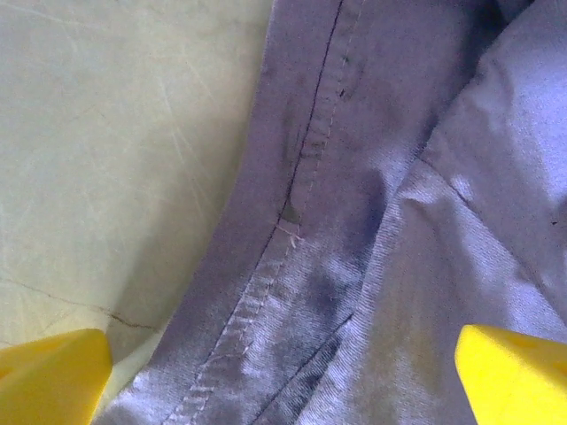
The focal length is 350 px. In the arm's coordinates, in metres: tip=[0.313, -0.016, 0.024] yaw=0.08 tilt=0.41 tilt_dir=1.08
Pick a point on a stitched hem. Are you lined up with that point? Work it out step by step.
Stitched hem: pixel (266, 292)
Where the gripper would land: (276, 335)
Error right in the picture: about -0.003 m
Error up in the picture: about 0.012 m
Picture right, in the arm's axes = (cos(yaw), sin(yaw)) = (cos(0.08), sin(0.08)) = (0.997, 0.080)
Picture up, in the arm's axes = (-sin(yaw), cos(yaw)) = (-0.080, 0.997)
Move = error right * picture right + error up * picture up = -0.003 * (0.997, 0.080) + 0.012 * (-0.080, 0.997) = (-0.004, 0.012) m
New position = tip + move = (0.313, -0.016) + (-0.004, 0.012) = (0.309, -0.004) m
Distance to move = sqrt((-0.004)^2 + 0.012^2) = 0.013 m
Lined up (within 0.02 m)? 0.013 < 0.02, so yes
